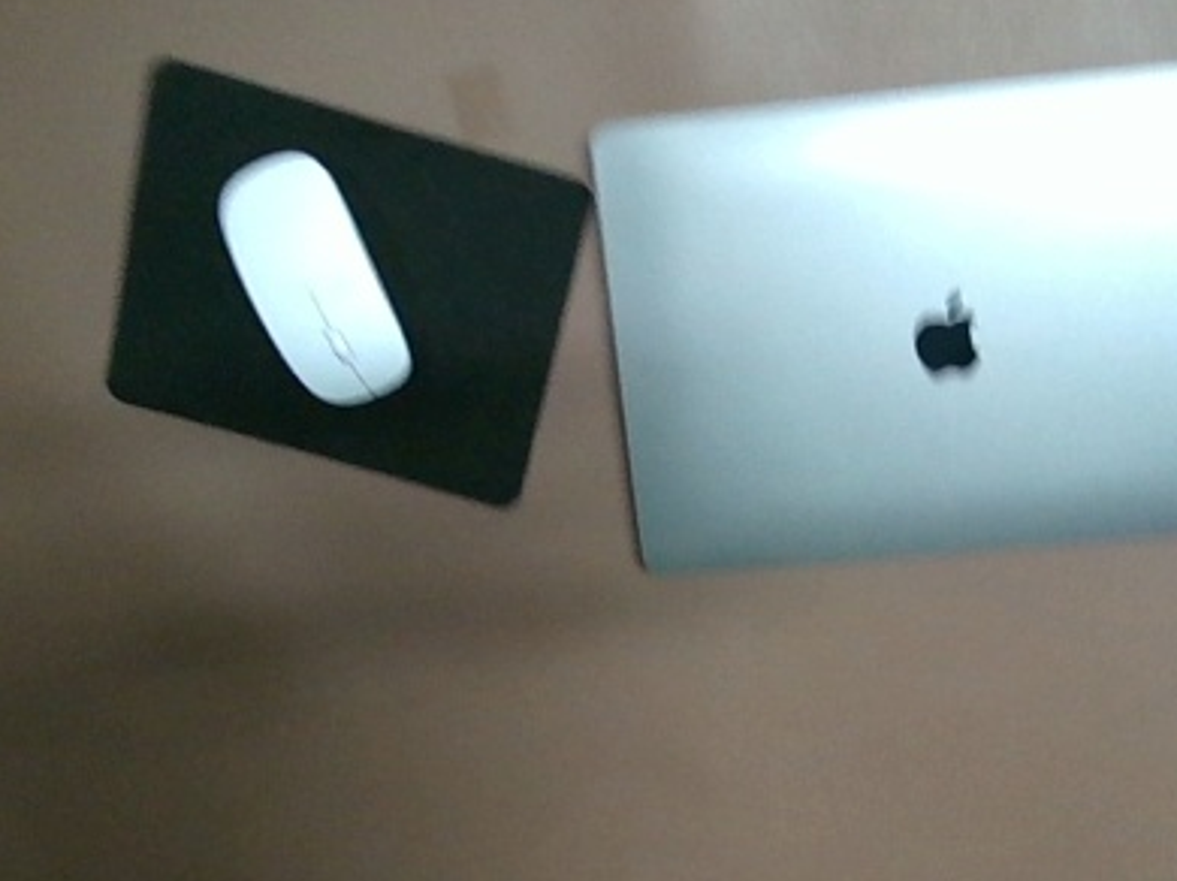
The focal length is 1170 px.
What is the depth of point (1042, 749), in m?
0.602
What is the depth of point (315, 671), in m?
0.603
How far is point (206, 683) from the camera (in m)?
0.607
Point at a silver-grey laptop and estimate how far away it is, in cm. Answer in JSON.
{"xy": [940, 321], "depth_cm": 53.4}
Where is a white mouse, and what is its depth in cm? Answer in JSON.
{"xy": [324, 306], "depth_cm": 52.7}
